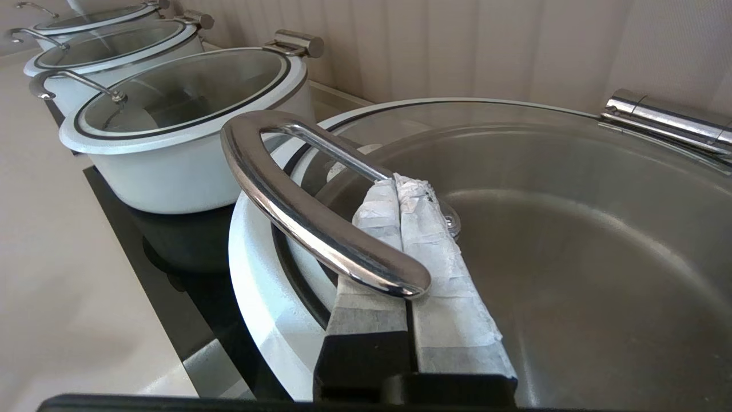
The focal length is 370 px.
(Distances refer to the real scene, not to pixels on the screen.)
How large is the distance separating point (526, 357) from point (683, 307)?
0.106 metres

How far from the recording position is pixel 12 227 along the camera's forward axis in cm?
51.3

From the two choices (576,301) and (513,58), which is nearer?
(576,301)

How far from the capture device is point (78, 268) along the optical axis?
0.433m

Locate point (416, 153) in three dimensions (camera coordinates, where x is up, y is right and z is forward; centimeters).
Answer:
(4.6, 4.1, 31.6)

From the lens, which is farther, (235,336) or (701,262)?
(235,336)

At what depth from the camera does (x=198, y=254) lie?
430mm

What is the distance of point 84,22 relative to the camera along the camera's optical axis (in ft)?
3.051

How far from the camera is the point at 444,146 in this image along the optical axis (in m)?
0.323

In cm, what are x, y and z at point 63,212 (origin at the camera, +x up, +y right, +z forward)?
(-0.6, -44.4, 53.0)

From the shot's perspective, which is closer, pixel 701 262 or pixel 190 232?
pixel 701 262

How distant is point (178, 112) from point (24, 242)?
0.877 ft

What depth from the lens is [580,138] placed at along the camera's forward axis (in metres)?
0.312

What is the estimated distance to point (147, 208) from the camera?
1.595ft

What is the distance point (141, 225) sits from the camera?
48.5cm

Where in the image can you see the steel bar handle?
(308, 211)

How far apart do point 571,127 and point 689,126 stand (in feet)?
0.269

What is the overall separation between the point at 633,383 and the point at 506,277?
102 mm
